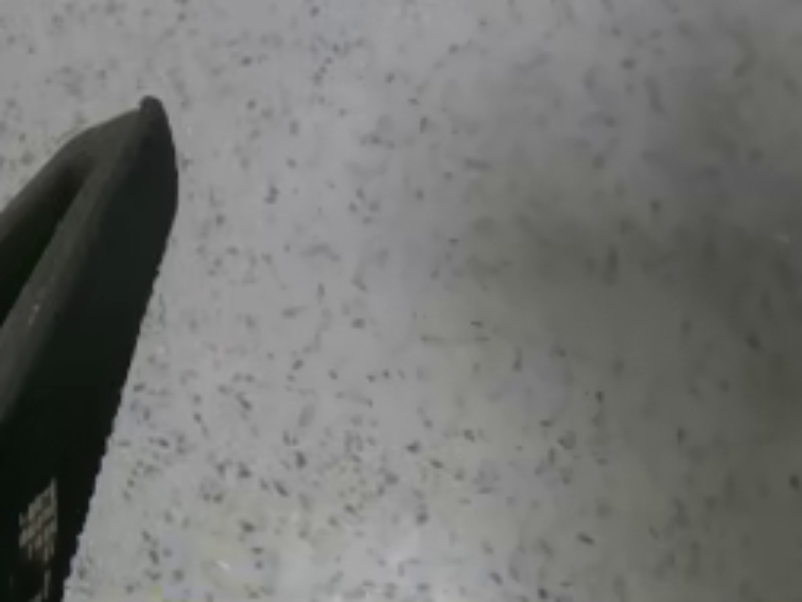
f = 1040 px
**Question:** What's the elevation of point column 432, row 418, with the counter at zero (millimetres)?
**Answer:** 0

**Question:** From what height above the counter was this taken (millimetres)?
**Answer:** 283

